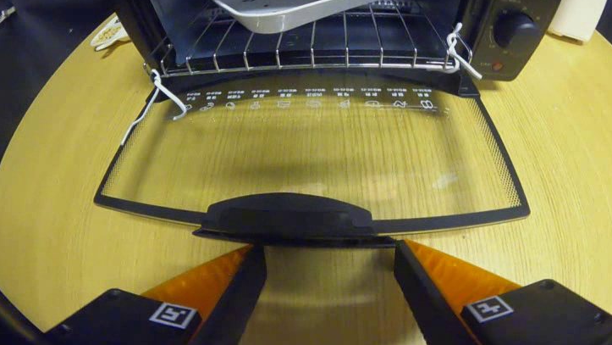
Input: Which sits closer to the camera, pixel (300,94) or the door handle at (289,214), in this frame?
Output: The door handle at (289,214).
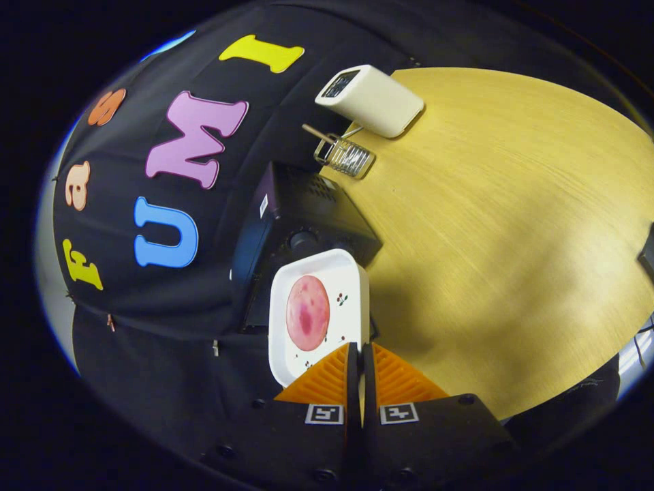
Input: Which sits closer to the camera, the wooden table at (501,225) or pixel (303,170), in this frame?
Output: The wooden table at (501,225).
